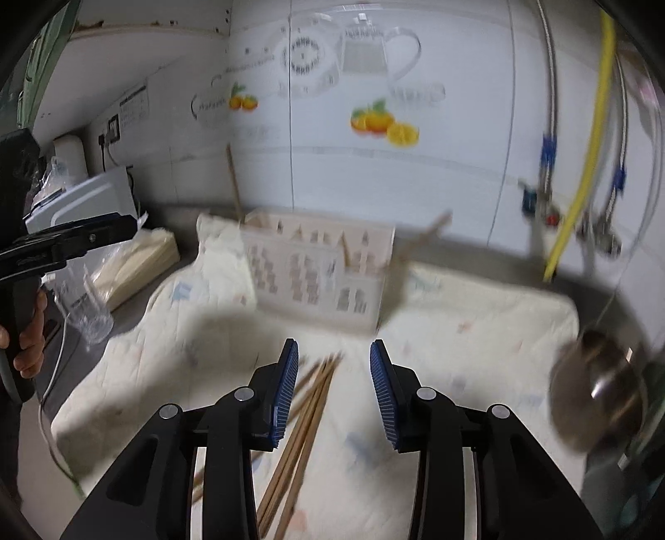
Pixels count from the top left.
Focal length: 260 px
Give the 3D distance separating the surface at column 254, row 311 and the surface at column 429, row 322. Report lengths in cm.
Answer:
27.3 cm
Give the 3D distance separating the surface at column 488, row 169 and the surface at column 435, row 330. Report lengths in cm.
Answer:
25.1 cm
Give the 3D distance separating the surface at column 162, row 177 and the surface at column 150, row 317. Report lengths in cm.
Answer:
37.2 cm
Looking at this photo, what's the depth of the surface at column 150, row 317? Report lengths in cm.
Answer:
36.2 cm
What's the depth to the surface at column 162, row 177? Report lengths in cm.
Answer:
50.4 cm
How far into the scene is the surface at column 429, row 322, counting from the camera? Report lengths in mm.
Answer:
369 mm
